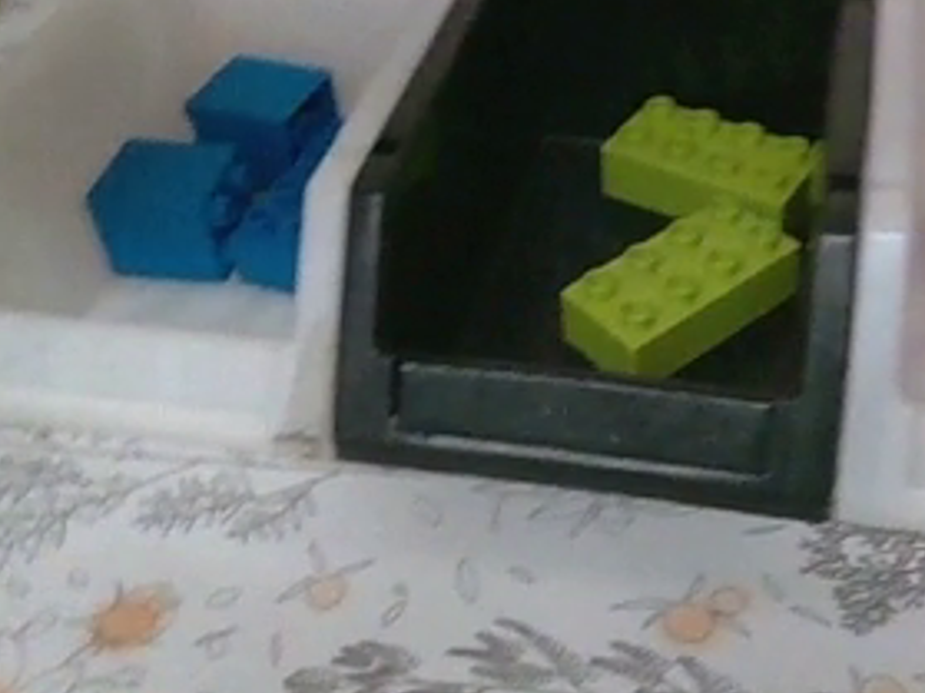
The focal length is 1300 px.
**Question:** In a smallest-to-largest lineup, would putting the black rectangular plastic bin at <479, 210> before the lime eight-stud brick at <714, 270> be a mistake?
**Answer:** yes

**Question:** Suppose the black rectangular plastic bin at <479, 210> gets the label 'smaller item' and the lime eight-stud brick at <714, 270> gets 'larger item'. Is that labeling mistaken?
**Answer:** yes

